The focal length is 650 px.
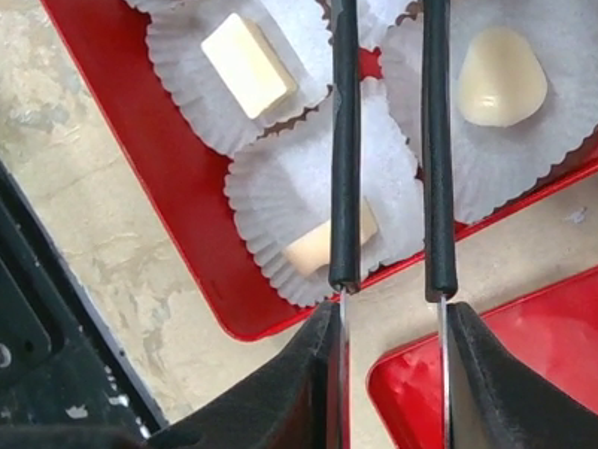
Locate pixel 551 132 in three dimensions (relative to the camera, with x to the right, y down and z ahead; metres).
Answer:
(0.088, -0.033, 0.217)

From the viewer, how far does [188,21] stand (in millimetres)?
274

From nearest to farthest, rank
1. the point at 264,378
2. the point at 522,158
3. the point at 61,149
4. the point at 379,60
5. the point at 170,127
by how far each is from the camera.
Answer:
the point at 264,378, the point at 522,158, the point at 379,60, the point at 170,127, the point at 61,149

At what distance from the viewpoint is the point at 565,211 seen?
234 mm

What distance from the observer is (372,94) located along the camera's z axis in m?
0.249

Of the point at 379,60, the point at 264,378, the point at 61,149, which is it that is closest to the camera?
the point at 264,378

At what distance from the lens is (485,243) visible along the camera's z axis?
250mm

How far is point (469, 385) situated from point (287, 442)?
3.3 cm

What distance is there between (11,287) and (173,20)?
0.165 metres

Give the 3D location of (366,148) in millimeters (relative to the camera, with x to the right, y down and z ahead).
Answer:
(27, -30, 258)

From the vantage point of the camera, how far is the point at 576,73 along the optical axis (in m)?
0.210

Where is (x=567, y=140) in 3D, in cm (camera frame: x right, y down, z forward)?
(9.3, -2.9, 21.4)

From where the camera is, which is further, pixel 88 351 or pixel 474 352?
pixel 88 351

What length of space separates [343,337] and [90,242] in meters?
0.238

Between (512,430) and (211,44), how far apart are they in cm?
22.2

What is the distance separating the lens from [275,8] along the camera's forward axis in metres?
0.261

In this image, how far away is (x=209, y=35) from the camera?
274 mm

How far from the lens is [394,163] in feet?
0.822

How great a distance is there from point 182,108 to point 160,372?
13.5 cm

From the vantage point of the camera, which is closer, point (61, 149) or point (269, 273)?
point (269, 273)

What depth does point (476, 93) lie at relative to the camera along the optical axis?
222 millimetres

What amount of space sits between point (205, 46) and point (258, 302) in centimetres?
10.3

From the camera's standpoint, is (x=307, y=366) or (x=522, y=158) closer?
(x=307, y=366)
